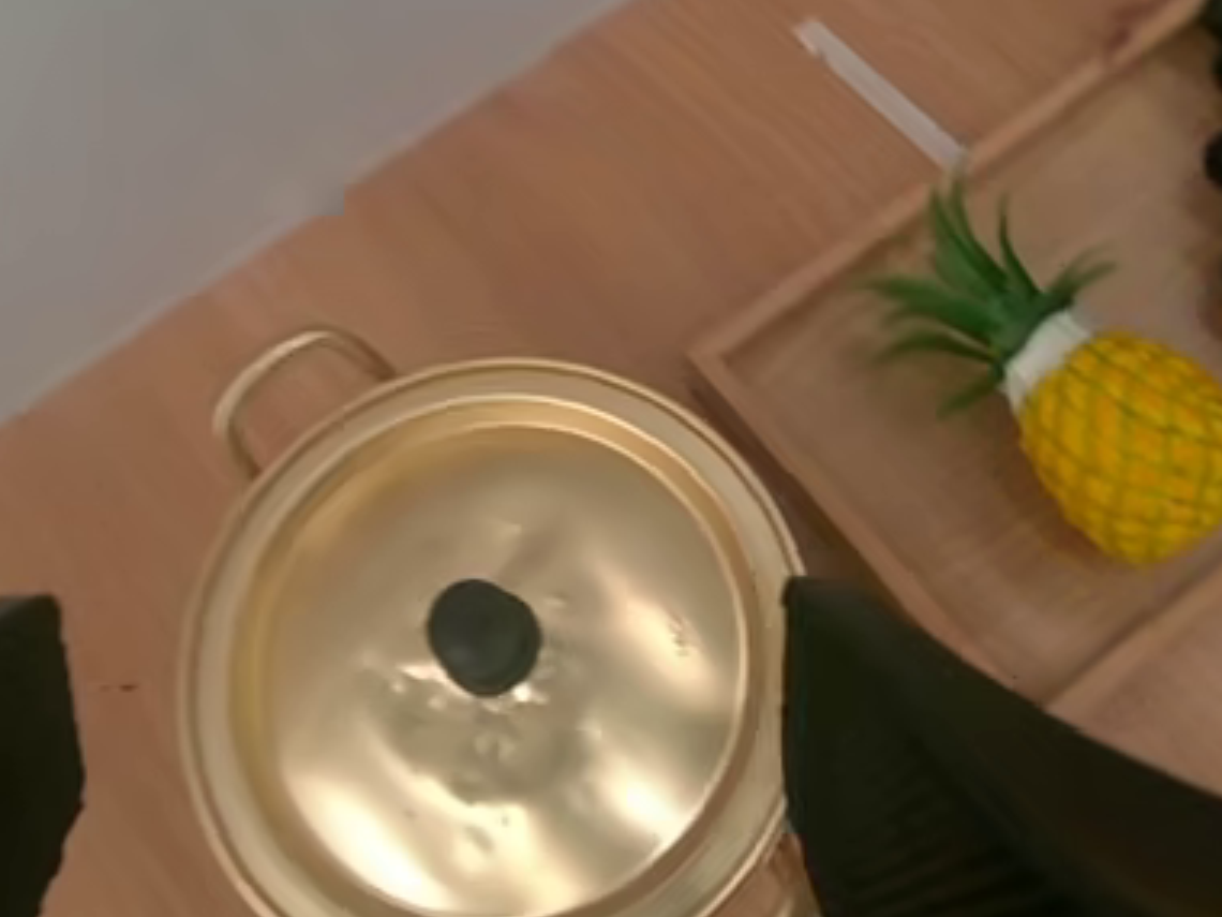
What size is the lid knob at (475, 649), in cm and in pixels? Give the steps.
True size: about 2.5 cm
Opposite edges: (459, 683), (505, 591)
Size in the image = sqrt((505 - 459)^2 + (683 - 591)^2) = 103 px
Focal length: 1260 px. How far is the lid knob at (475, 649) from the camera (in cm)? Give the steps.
Distance from the camera = focal length * true size / size in the image = 1260 * 2.5 / 103 = 30.6 cm
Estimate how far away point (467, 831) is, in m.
0.31
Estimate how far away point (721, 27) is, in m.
0.49
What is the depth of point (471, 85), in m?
0.48
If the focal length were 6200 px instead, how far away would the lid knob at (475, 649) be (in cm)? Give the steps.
Distance from the camera = focal length * true size / size in the image = 6200 * 2.5 / 103 = 150.5 cm
